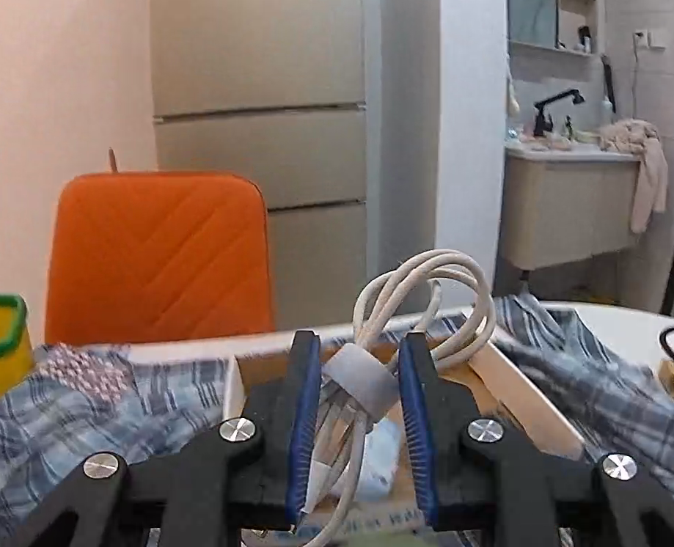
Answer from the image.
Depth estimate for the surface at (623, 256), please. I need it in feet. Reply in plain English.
Estimated at 6.3 feet.
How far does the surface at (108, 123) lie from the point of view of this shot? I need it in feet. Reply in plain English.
The surface at (108, 123) sits about 4.4 feet away.
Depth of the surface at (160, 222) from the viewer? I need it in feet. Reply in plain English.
About 1.8 feet from the camera.
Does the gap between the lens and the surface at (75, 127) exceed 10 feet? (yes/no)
no
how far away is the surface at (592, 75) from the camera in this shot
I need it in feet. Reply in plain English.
It's 5.9 feet away.
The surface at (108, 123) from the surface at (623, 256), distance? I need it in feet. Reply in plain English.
Approximately 7.7 feet.
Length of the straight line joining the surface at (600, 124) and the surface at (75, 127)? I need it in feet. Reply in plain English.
7.5 feet
